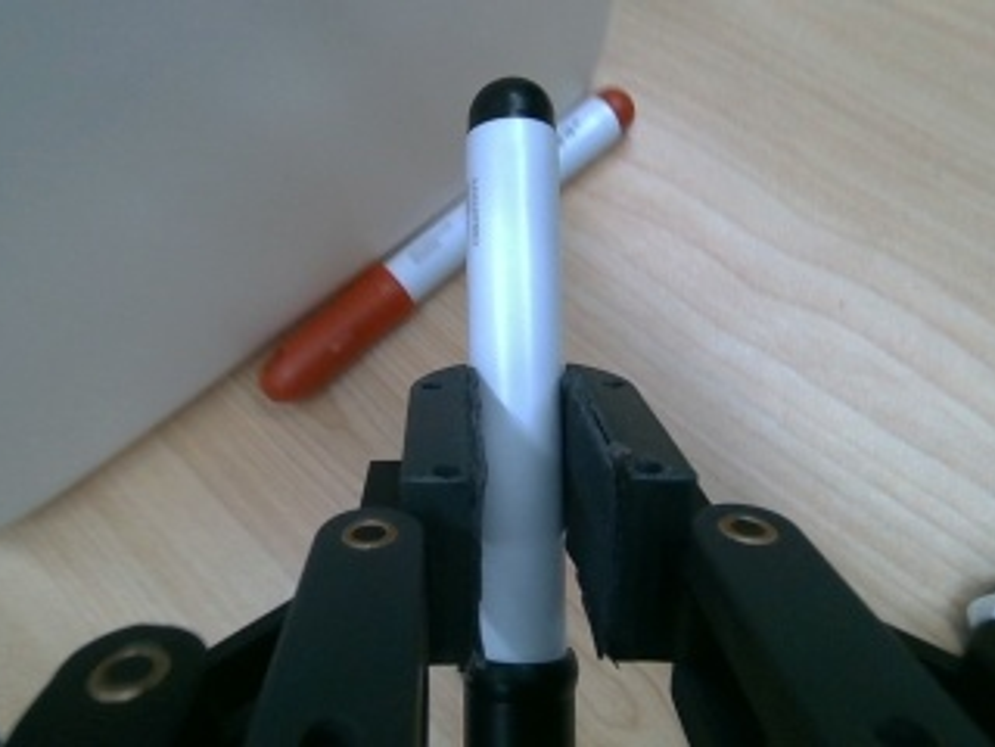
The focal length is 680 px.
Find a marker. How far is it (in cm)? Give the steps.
Location: (511, 256)
Endpoints: (510, 79), (520, 661)
Span in the image = sqrt((520 - 510)^2 + (661 - 79)^2) = 582 px
Actual span: about 9.1 cm
Distance from the camera = focal length * actual span / span in the image = 680 * 9.1 / 582 = 10.6 cm
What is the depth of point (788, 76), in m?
0.206
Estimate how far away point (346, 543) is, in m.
0.071
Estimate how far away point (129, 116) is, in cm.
10.6
